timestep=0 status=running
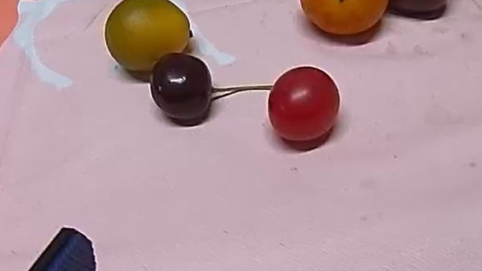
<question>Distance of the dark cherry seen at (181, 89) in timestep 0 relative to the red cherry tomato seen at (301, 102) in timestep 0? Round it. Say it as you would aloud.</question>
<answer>two inches</answer>
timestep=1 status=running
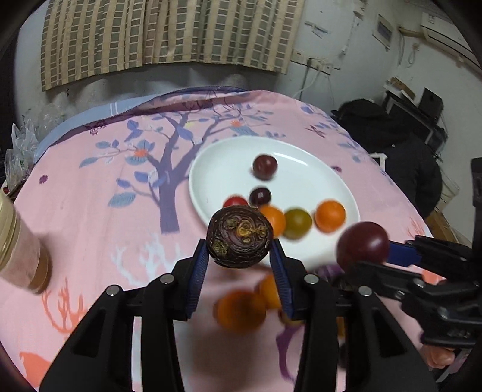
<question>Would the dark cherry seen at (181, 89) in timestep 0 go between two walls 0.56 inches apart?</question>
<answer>no</answer>
